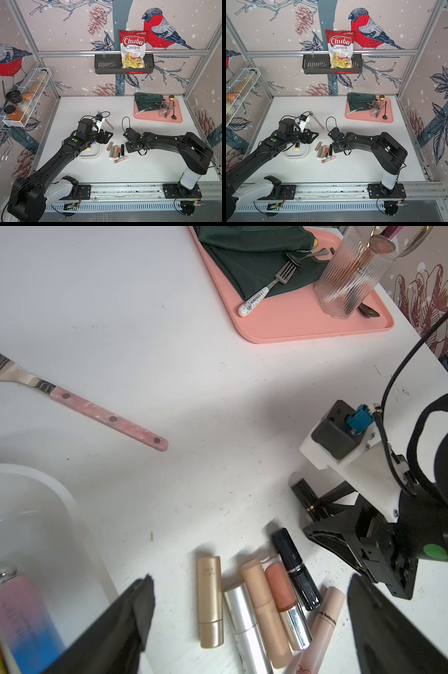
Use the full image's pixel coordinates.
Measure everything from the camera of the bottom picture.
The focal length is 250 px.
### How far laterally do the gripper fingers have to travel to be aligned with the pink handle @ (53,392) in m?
0.188 meters left

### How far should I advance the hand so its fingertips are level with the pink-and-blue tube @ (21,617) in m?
About 0.038 meters

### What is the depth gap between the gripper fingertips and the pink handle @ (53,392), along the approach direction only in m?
About 0.171 meters

